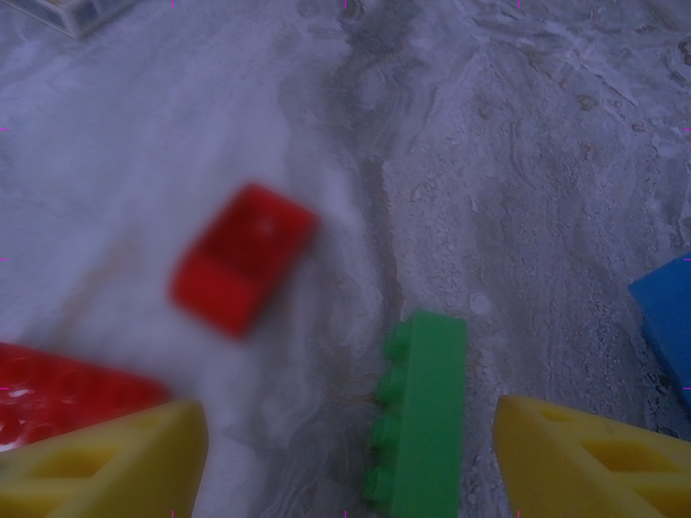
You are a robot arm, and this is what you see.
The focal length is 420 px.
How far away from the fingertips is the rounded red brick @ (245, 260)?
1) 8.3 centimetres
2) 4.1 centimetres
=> 1) 8.3 centimetres
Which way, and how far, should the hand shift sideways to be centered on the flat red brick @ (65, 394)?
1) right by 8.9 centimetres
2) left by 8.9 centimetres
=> 2) left by 8.9 centimetres
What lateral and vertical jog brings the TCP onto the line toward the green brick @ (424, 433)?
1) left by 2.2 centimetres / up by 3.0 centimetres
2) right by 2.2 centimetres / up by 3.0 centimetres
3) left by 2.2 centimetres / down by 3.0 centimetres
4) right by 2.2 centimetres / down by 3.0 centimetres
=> 4) right by 2.2 centimetres / down by 3.0 centimetres
